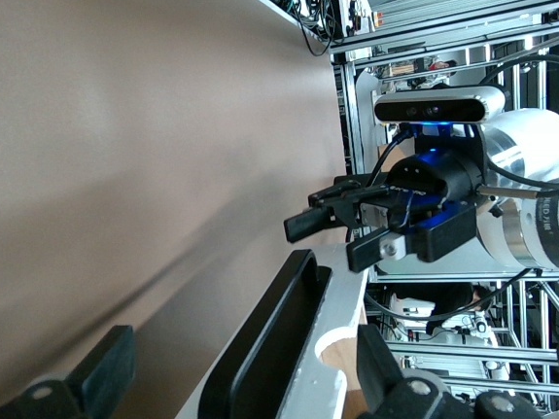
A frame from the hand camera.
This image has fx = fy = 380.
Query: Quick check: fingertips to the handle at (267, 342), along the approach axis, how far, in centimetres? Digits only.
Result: 3.7
